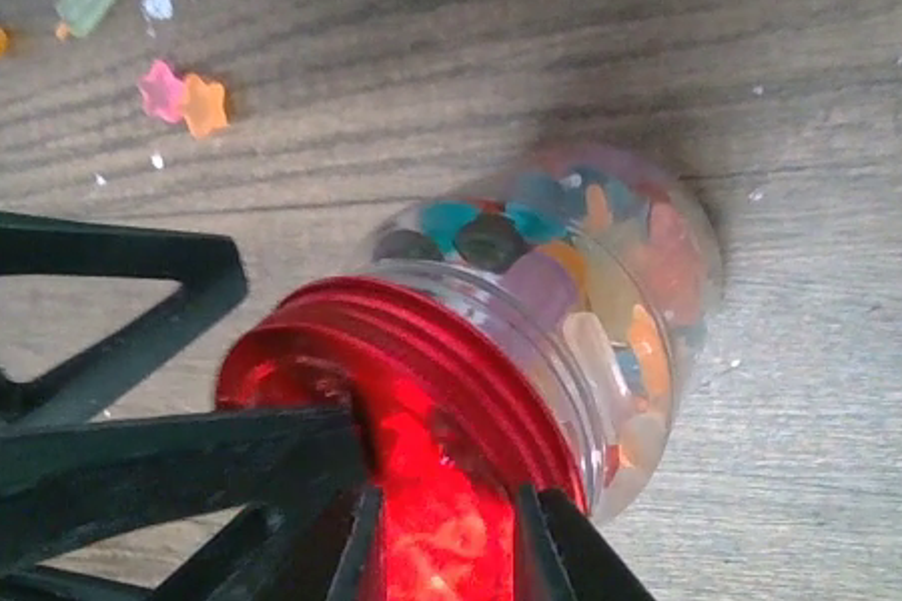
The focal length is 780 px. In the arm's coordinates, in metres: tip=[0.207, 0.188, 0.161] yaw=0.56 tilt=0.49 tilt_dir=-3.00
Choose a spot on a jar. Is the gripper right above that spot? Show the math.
Jar: at (512, 331)
Spot straight below the gripper: (488, 485)
Gap right in the picture: about -0.007 m (measured parallel to the ground, though from here the point appears right of the landing spot)
Gap up in the picture: about 0.014 m
Picture right, in the arm's axes = (cos(yaw), sin(yaw)) = (cos(0.56), sin(0.56)) = (0.847, 0.531)
Picture up, in the arm's axes = (-sin(yaw), cos(yaw)) = (-0.531, 0.847)
Move = gap right * picture right + gap up * picture up = -0.007 * (0.847, 0.531) + 0.014 * (-0.531, 0.847) = (-0.013, 0.008) m
Target = tip + move = (0.207, 0.188) + (-0.013, 0.008) = (0.194, 0.196) m
Length of the move = sqrt((-0.013)^2 + 0.008^2) = 0.015 m
Lined up (within 0.02 m)? 0.015 < 0.02, so yes
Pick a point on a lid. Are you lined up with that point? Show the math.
Lid: at (460, 423)
Spot straight below the gripper: (488, 485)
Gap right in the picture: about -0.005 m
Gap up in the picture: about 0.008 m
Picture right, in the arm's axes = (cos(yaw), sin(yaw)) = (cos(0.56), sin(0.56)) = (0.847, 0.531)
Picture up, in the arm's axes = (-sin(yaw), cos(yaw)) = (-0.531, 0.847)
Move = gap right * picture right + gap up * picture up = -0.005 * (0.847, 0.531) + 0.008 * (-0.531, 0.847) = (-0.008, 0.004) m
Target = tip + move = (0.207, 0.188) + (-0.008, 0.004) = (0.199, 0.192) m
Length of the move = sqrt((-0.008)^2 + 0.004^2) = 0.009 m
Lined up (within 0.02 m)? 0.009 < 0.02, so yes
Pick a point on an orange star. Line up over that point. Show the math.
Orange star: at (205, 97)
Spot straight below the gripper: (488, 485)
Gap right in the picture: about -0.164 m
Gap up in the picture: about 0.043 m
Picture right, in the arm's axes = (cos(yaw), sin(yaw)) = (cos(0.56), sin(0.56)) = (0.847, 0.531)
Picture up, in the arm's axes = (-sin(yaw), cos(yaw)) = (-0.531, 0.847)
Move = gap right * picture right + gap up * picture up = -0.164 * (0.847, 0.531) + 0.043 * (-0.531, 0.847) = (-0.162, -0.051) m
Target = tip + move = (0.207, 0.188) + (-0.162, -0.051) = (0.045, 0.137) m
Length of the move = sqrt((-0.162)^2 + (-0.051)^2) = 0.170 m
Lined up before moving (within 0.02 m)? 0.170 >= 0.02, so no
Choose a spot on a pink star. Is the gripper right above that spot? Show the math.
Pink star: at (161, 87)
Spot straight below the gripper: (488, 485)
Gap right in the picture: about -0.185 m
Gap up in the picture: about 0.045 m
Picture right, in the arm's axes = (cos(yaw), sin(yaw)) = (cos(0.56), sin(0.56)) = (0.847, 0.531)
Picture up, in the arm's axes = (-sin(yaw), cos(yaw)) = (-0.531, 0.847)
Move = gap right * picture right + gap up * picture up = -0.185 * (0.847, 0.531) + 0.045 * (-0.531, 0.847) = (-0.181, -0.060) m
Target = tip + move = (0.207, 0.188) + (-0.181, -0.060) = (0.026, 0.128) m
Length of the move = sqrt((-0.181)^2 + (-0.060)^2) = 0.191 m
Lined up (within 0.02 m)? 0.191 >= 0.02, so no
